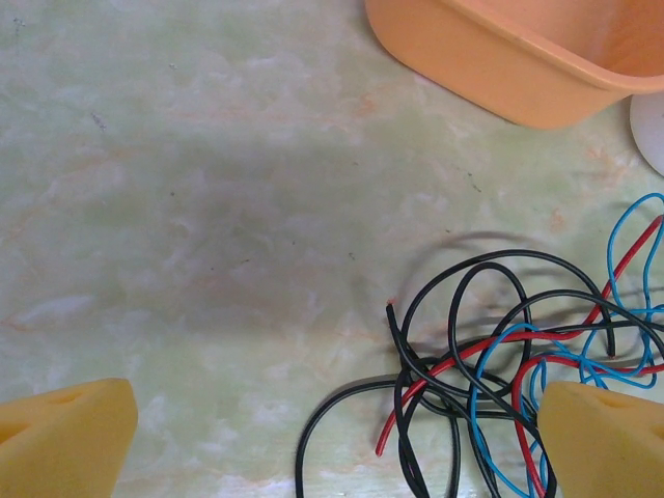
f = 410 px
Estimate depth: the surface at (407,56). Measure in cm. 21.2 centimeters
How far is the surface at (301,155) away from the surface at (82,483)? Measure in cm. 16.2 centimeters
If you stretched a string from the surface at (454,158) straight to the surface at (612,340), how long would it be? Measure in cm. 12.6 centimeters
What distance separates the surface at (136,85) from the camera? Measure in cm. 19.8 centimeters
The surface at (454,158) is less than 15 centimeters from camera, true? no
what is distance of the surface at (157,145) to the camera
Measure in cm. 19.4 centimeters
